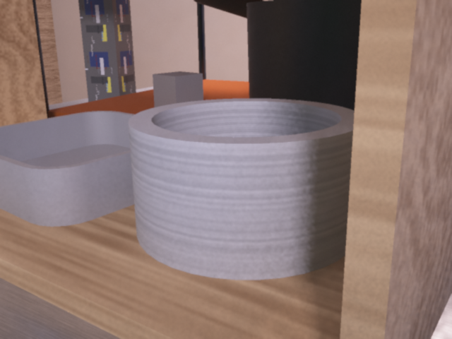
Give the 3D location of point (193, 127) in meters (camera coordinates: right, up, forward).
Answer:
(-0.015, 0.020, 0.226)

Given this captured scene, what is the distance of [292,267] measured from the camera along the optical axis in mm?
165

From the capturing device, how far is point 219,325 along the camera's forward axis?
0.457 ft

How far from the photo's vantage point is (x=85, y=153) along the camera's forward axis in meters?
0.316

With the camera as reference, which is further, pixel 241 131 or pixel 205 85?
pixel 205 85

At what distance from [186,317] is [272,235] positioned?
0.039m

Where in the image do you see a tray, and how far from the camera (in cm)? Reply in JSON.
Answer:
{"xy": [68, 183], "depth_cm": 20.6}

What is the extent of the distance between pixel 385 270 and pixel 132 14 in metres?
4.285

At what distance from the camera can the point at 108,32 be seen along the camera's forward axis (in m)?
0.558

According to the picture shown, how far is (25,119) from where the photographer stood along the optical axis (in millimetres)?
414

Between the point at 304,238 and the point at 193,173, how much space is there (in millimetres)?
44

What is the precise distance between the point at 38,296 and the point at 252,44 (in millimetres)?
275

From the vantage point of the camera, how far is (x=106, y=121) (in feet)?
1.100

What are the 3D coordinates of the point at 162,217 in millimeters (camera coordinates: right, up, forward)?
(-22, -17, 169)

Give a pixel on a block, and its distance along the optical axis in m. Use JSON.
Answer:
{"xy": [177, 87], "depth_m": 0.438}

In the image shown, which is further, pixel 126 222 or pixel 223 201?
pixel 126 222

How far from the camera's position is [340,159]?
0.536ft

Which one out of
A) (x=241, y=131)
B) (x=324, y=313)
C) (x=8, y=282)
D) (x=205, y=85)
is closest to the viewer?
(x=324, y=313)

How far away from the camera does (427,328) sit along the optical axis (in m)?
0.138
